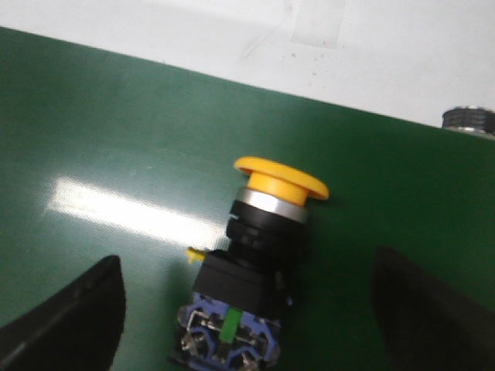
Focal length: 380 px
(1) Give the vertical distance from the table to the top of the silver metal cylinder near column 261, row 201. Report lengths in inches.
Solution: 1.2
